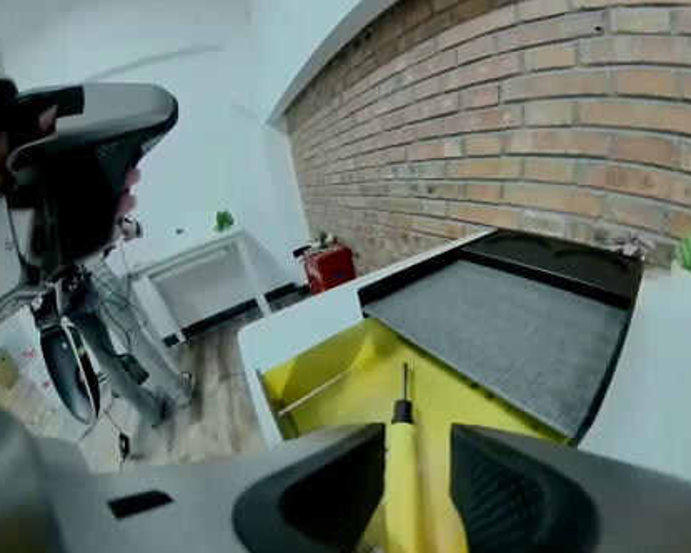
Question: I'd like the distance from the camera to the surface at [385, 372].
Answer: ~21.4 centimeters

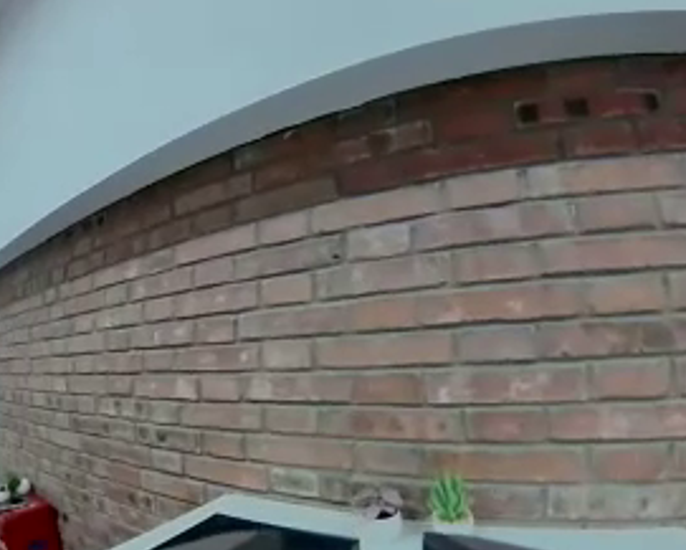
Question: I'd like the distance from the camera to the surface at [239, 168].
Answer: ~76.1 centimeters

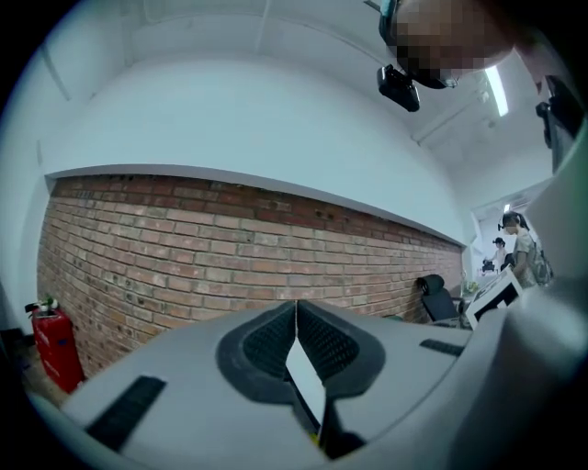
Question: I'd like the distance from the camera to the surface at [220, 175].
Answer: ~50.3 centimeters

